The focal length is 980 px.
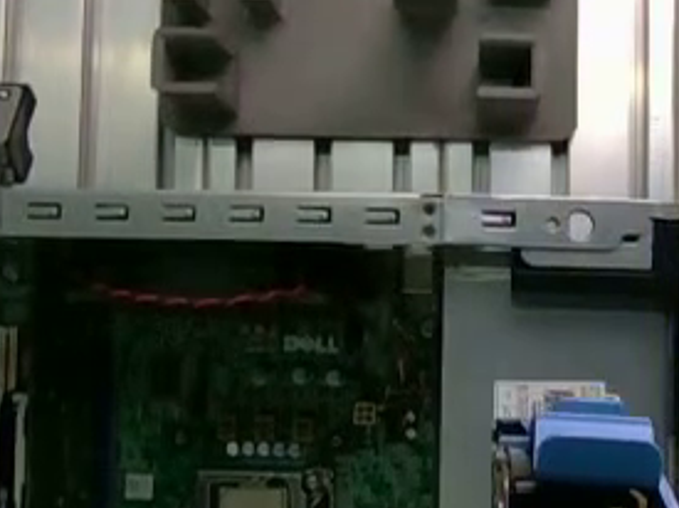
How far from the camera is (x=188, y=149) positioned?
516 millimetres

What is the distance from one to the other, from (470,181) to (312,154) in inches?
3.14

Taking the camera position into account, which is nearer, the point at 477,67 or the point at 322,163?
the point at 477,67

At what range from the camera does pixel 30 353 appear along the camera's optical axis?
0.426m

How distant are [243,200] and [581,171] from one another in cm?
21.8

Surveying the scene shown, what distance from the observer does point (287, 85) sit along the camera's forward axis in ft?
1.655

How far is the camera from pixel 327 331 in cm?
47.6

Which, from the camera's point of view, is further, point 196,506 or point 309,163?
point 309,163

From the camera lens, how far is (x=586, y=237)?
31.3 cm

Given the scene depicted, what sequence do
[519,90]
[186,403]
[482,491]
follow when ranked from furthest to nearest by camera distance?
[186,403]
[519,90]
[482,491]

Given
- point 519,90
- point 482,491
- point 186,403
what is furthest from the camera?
point 186,403

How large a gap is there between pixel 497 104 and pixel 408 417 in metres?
0.154

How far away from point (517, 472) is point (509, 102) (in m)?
0.347

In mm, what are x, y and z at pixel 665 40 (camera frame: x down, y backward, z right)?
(-109, -487, 165)

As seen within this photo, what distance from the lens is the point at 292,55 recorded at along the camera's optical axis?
0.506 m

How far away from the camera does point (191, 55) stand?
488 millimetres

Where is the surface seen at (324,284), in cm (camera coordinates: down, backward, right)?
(1.1, -34.1, -0.4)

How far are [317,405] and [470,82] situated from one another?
17.6cm

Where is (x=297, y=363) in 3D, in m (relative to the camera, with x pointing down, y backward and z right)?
(0.053, -0.476, -0.019)

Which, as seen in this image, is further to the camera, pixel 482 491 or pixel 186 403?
pixel 186 403

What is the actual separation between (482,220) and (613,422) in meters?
0.193

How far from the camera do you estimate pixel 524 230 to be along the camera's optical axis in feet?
1.031

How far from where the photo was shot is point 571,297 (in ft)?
1.062
